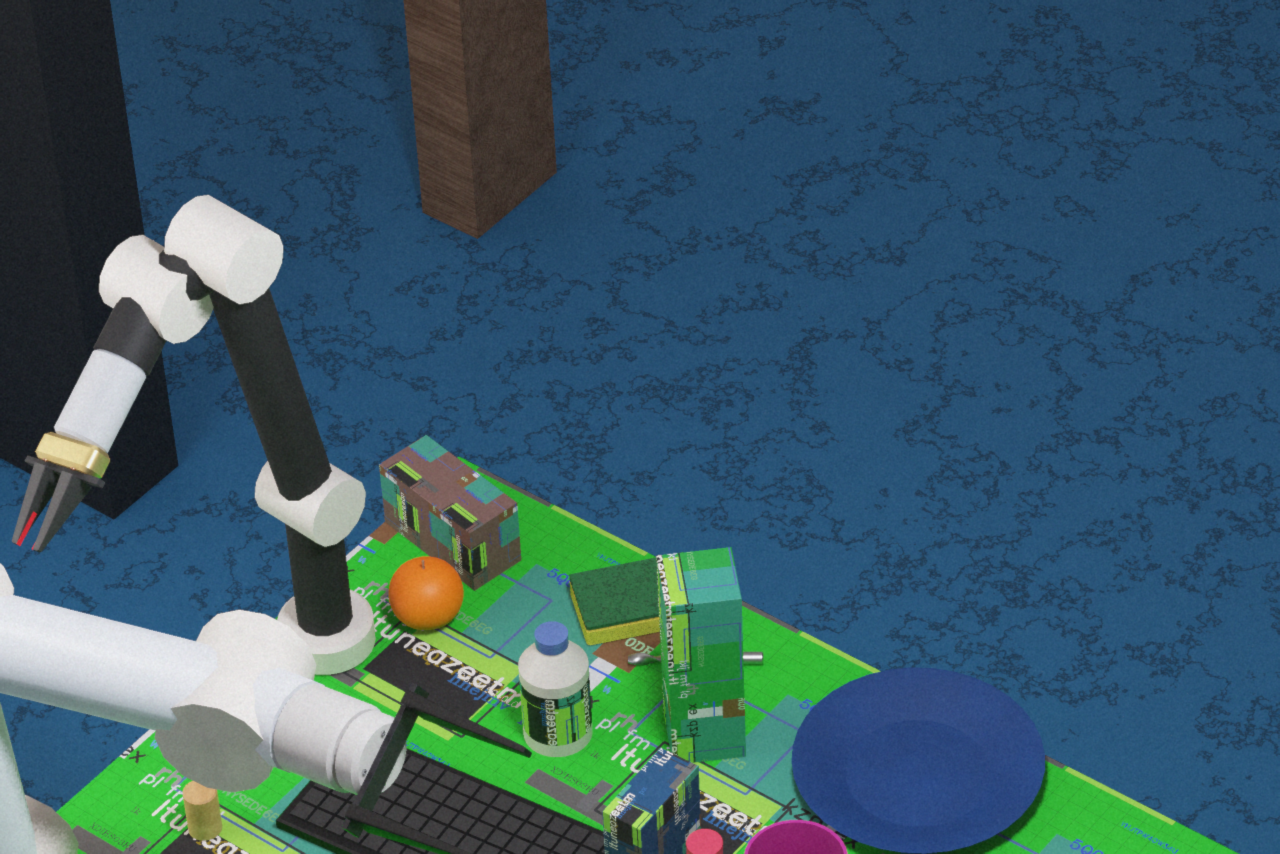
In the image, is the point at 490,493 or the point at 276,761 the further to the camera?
the point at 490,493

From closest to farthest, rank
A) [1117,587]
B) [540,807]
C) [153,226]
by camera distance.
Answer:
[540,807] < [1117,587] < [153,226]

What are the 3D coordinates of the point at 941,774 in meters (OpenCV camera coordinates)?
(0.269, 0.310, 3.887)

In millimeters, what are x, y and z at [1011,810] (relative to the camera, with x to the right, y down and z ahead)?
(327, 338, 3833)

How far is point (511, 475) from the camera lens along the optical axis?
526.9cm

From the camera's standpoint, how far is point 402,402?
5373mm

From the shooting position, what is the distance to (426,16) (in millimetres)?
5392

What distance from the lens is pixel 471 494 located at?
160.25 inches

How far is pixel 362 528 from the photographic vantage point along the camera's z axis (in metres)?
5.210

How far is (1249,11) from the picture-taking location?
5.892m

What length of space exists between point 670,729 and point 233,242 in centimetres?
62.4

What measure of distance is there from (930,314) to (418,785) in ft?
5.695

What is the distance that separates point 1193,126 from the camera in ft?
18.749

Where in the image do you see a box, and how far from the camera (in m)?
(702, 654), 3.821 m

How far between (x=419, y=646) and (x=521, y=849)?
0.288 meters

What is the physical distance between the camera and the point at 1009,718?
12.847 feet

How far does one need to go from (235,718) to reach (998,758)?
0.774m

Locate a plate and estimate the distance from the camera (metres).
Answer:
(918, 760), 3.901 metres
